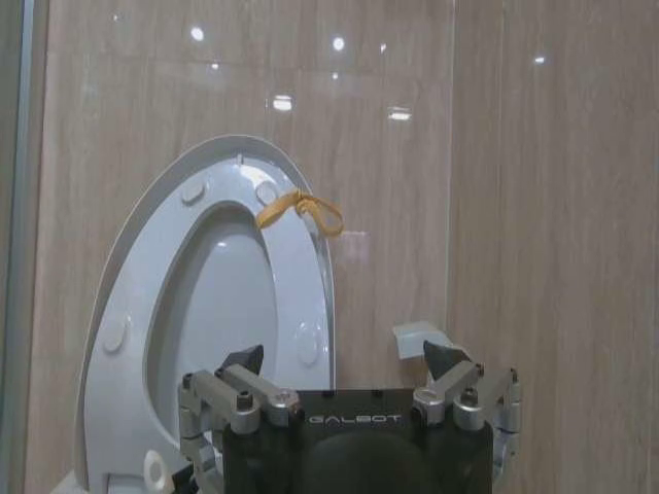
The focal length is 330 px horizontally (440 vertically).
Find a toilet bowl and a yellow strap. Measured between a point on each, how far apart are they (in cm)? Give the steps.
Toilet bowl: pixel (202, 285), depth ≈ 57.9 cm
Yellow strap: pixel (305, 203), depth ≈ 54.9 cm
Difference in the image plane ≈ 21.0 cm
Depth difference = 57.9 - 54.9 = 3.0 cm
Distance = √(difference in the image plane² + depth difference²) = √(21.0² + 3.0²) = 21.2 cm
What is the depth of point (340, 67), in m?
0.73
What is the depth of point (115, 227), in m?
0.71
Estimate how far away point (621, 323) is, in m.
0.27
